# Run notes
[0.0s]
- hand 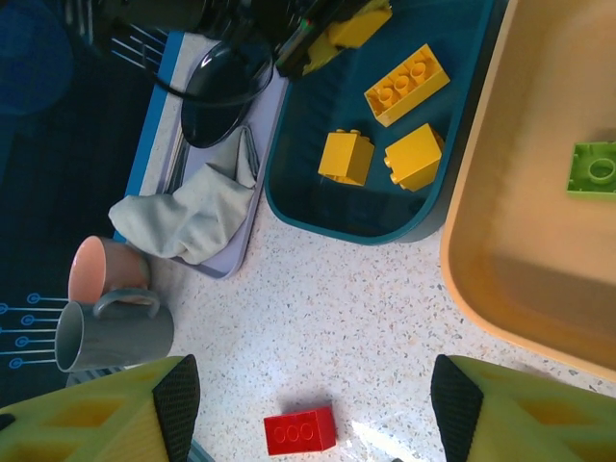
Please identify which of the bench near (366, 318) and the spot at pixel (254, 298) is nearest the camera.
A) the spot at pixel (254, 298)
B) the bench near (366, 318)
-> B
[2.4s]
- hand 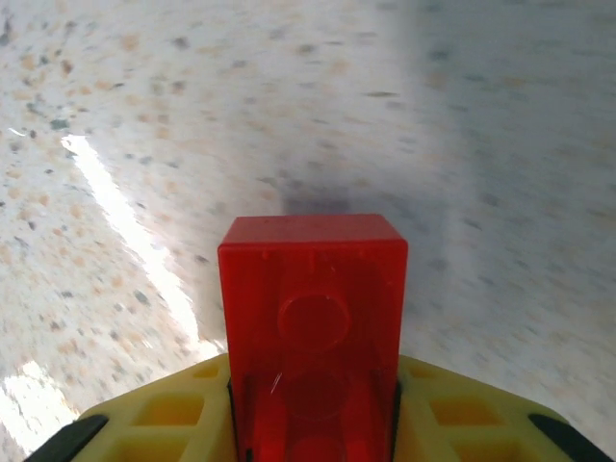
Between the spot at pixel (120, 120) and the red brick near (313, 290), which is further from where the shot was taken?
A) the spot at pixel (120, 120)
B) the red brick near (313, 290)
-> A
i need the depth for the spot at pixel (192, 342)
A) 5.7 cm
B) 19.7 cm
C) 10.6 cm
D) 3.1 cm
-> C
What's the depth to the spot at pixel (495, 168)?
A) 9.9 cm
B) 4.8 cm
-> A
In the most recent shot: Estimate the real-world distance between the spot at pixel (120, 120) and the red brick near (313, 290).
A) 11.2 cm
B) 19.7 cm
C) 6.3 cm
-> C
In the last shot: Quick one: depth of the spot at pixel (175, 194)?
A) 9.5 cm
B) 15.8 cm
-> A
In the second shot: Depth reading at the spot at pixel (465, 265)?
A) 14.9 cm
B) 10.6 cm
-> B
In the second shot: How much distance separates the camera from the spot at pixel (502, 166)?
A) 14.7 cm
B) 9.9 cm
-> B
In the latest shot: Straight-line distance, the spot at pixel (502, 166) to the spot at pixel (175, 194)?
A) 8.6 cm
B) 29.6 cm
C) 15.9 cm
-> A
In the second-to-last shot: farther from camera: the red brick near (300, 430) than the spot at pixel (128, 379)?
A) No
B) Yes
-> B
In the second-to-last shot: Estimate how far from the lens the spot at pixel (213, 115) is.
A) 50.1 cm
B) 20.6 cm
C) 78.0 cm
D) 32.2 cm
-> A
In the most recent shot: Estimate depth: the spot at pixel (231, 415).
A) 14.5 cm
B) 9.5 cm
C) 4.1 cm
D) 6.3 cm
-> D
